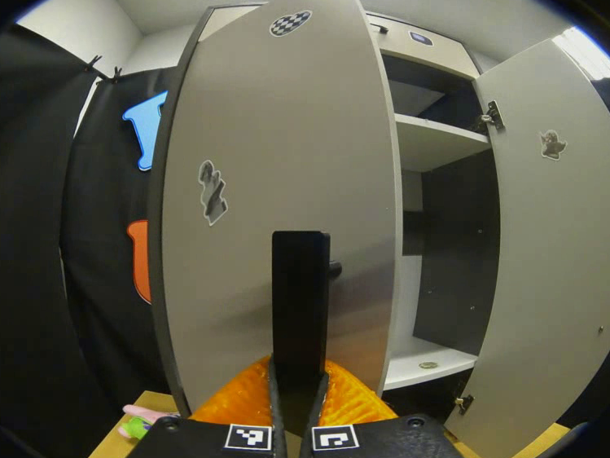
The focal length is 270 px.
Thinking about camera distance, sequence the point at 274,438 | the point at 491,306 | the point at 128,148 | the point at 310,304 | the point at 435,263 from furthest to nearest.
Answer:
the point at 128,148 → the point at 435,263 → the point at 491,306 → the point at 310,304 → the point at 274,438

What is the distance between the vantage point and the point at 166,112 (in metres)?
0.256

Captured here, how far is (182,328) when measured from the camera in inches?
9.36

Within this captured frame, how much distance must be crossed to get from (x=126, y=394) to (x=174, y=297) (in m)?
0.847

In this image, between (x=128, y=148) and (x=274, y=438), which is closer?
(x=274, y=438)

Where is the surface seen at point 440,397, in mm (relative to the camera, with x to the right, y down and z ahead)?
(296, 402, 392)

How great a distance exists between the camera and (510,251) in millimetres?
306

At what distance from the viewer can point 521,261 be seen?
280 millimetres

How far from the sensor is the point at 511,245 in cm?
30.4

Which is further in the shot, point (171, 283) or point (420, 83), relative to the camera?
point (420, 83)

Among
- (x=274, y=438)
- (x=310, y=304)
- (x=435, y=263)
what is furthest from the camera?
(x=435, y=263)

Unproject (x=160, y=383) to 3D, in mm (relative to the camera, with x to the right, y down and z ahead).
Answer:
(-487, 582, 631)

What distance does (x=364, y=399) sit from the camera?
0.087 meters

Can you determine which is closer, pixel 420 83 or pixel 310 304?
pixel 310 304

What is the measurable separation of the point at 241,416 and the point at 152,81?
1103 mm

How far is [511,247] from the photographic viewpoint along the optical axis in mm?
304

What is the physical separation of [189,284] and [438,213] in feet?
1.712

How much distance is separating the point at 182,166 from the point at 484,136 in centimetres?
45.0

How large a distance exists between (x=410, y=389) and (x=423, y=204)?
51.7 centimetres

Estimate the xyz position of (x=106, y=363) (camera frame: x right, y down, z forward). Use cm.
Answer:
(-68.2, 51.0, 58.4)

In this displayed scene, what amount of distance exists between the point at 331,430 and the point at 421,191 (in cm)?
64.3

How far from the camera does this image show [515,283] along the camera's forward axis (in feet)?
0.938

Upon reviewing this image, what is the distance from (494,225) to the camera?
0.349 m
